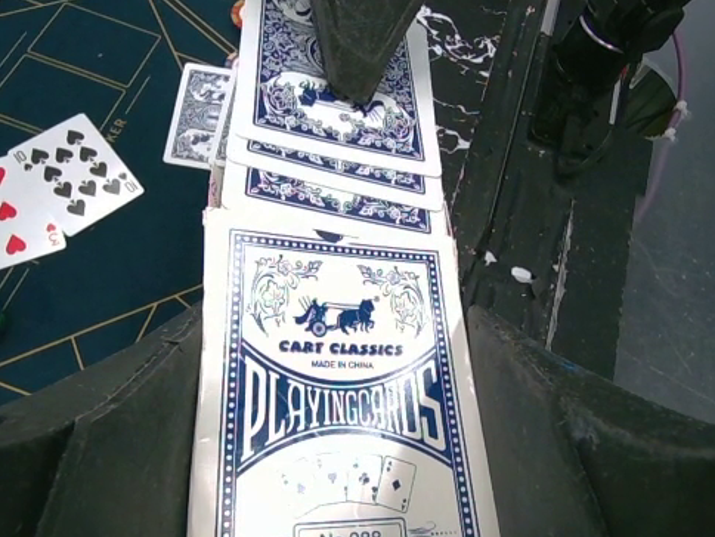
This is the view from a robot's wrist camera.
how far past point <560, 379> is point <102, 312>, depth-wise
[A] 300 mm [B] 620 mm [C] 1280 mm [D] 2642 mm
A

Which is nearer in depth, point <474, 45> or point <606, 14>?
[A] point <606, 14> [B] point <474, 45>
A

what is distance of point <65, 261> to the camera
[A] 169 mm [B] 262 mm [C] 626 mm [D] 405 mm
D

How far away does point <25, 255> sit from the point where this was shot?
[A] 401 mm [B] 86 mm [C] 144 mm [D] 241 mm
A

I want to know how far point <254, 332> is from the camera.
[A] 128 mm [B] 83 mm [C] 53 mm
A

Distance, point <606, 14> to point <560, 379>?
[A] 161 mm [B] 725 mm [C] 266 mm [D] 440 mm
D

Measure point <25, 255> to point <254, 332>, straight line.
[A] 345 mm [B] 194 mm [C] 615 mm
A

